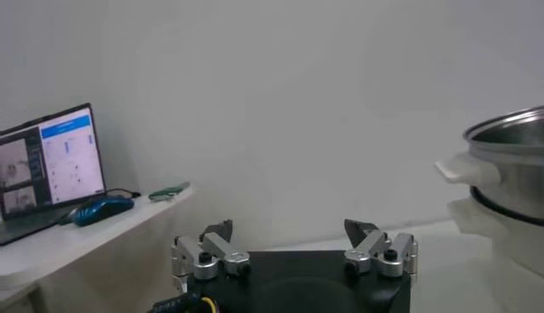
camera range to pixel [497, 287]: 348 mm
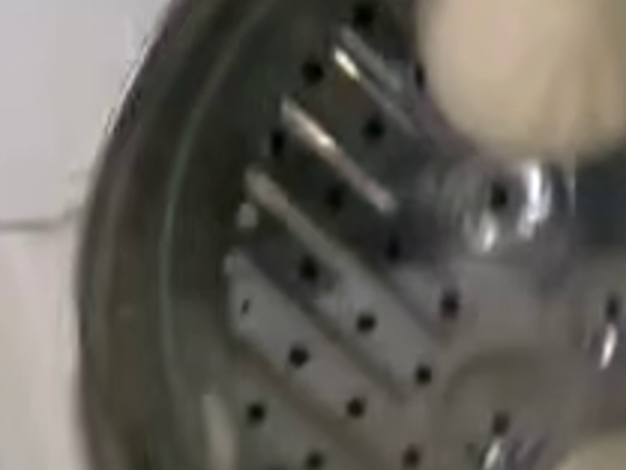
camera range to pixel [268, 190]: 310 mm
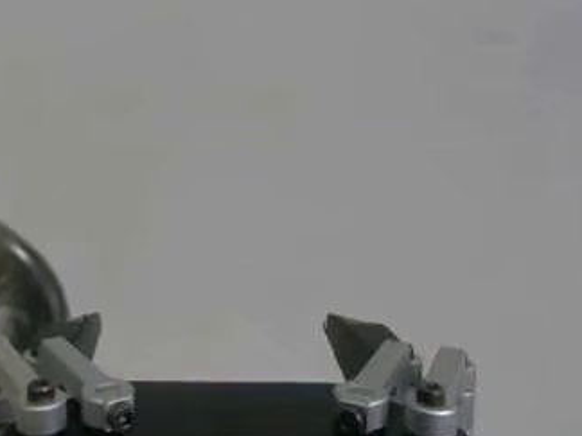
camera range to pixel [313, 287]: 457 mm
